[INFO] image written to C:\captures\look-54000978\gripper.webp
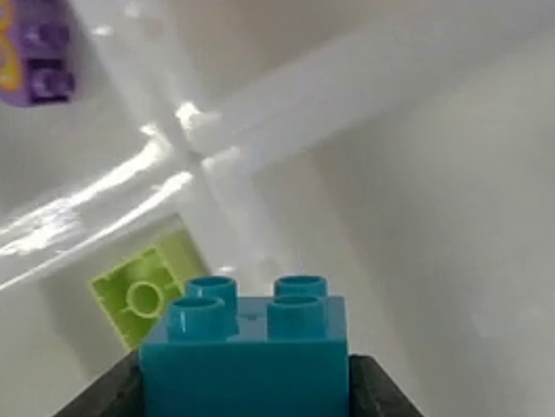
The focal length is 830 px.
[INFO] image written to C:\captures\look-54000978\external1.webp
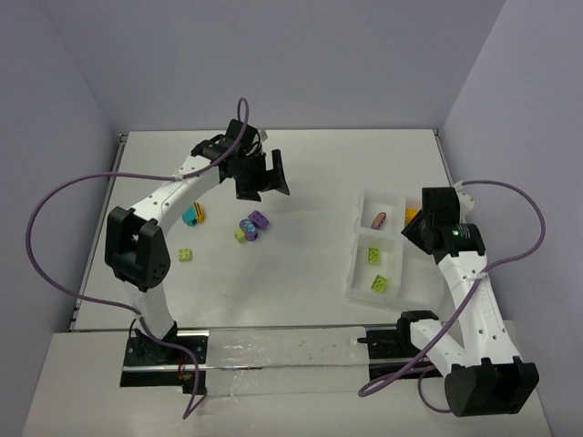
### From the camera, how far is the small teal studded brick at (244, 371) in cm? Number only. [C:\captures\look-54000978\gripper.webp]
12.9

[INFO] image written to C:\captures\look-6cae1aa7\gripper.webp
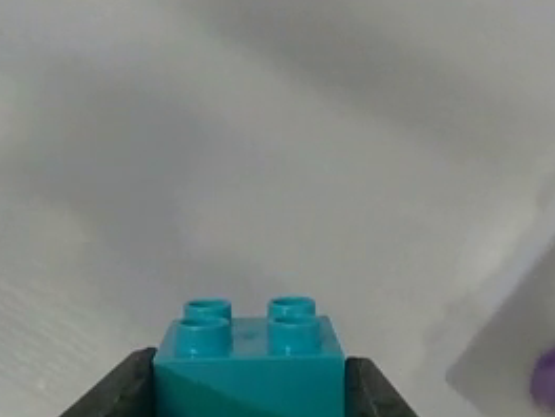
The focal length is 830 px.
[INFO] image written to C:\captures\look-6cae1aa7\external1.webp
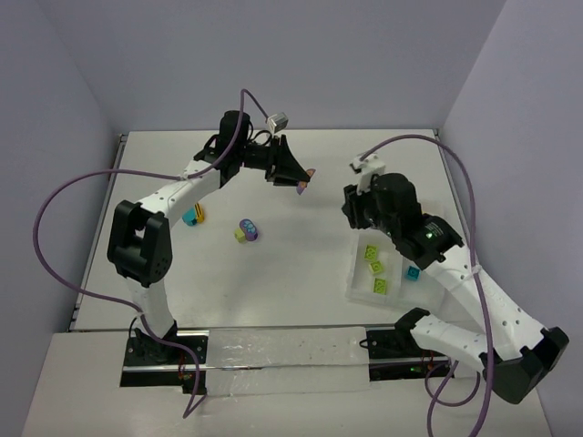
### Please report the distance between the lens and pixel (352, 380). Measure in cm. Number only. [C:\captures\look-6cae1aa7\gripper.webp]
12.7

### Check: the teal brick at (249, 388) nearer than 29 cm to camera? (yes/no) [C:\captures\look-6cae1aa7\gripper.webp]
Yes

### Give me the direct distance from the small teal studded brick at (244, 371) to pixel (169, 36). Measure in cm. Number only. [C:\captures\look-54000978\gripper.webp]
11.3

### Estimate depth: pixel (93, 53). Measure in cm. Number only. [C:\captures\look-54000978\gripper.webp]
29.9

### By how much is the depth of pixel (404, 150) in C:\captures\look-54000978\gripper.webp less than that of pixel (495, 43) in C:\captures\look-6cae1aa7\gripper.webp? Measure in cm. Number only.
13.5

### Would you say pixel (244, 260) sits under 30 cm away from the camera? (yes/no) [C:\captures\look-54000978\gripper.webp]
Yes

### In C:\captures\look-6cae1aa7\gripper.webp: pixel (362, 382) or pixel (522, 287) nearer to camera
pixel (362, 382)

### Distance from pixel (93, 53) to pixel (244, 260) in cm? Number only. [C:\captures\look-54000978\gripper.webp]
12.0

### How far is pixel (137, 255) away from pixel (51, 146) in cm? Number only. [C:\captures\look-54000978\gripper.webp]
5.9

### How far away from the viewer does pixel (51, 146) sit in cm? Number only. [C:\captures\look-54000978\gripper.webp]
30.9

